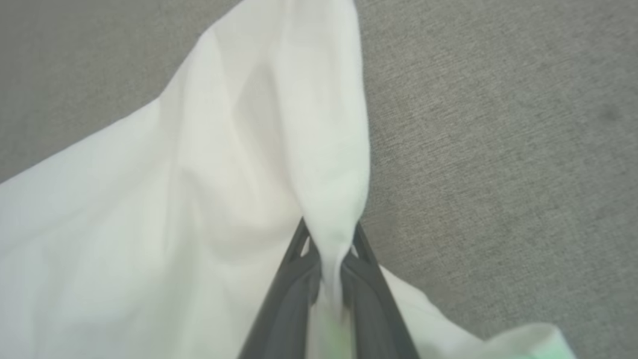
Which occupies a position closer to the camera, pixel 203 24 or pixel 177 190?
pixel 177 190

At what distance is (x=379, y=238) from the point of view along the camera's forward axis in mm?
128

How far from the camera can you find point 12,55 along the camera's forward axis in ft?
0.73

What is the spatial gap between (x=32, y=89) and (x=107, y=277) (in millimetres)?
150

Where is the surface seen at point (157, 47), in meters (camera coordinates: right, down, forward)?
(-0.097, -0.079, 0.181)

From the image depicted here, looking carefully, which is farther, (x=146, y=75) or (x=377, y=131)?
(x=146, y=75)

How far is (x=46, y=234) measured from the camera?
0.565ft

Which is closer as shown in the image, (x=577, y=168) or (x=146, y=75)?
(x=577, y=168)

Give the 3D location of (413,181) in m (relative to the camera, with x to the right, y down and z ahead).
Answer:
(0.041, 0.001, 0.130)

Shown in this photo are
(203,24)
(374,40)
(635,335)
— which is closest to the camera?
(635,335)

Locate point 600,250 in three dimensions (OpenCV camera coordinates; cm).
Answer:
(10.8, 2.7, 11.0)

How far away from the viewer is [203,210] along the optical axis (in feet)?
0.49

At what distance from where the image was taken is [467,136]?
0.13m

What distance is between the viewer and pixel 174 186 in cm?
15.6

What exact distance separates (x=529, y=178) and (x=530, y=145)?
0.01m

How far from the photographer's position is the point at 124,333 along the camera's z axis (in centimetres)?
15.2

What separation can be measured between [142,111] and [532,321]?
21.5 centimetres

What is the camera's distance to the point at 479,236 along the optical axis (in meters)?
0.12

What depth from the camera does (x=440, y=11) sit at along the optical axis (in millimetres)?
146

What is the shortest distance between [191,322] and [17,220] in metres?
0.14

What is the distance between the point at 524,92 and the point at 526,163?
0.03 metres

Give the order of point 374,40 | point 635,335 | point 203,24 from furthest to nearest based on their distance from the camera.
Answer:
1. point 203,24
2. point 374,40
3. point 635,335

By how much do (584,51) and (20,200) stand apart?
31.4cm
